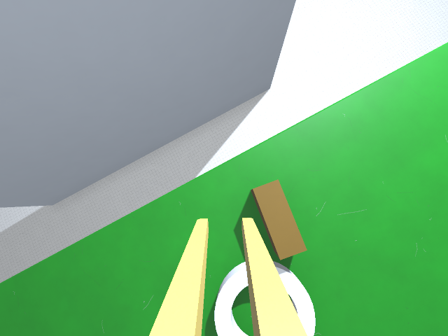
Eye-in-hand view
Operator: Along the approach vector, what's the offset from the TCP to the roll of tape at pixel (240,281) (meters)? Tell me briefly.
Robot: Roughly 0.090m.
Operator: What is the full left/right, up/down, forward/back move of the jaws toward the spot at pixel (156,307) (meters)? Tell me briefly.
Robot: Should be 0.086m to the left, 0.210m down and 0.094m forward.
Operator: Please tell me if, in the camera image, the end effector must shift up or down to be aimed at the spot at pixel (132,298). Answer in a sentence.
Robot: Go down.
